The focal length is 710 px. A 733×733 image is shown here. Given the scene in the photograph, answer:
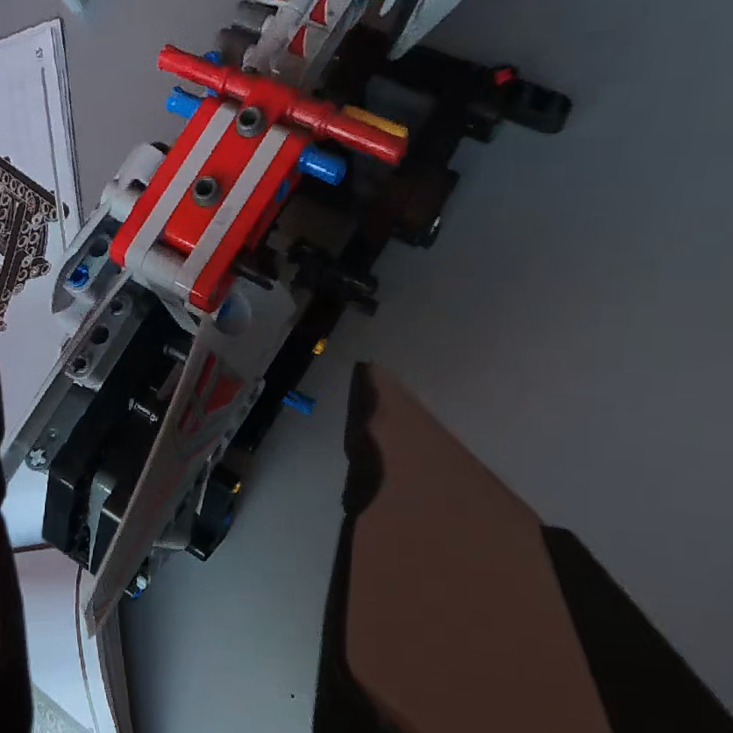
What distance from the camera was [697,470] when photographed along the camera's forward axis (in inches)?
8.37

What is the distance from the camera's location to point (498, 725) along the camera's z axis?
0.230 feet

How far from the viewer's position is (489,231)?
229mm

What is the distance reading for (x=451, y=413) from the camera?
8.60 inches

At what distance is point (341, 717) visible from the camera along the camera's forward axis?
0.07 m

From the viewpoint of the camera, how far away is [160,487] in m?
0.14
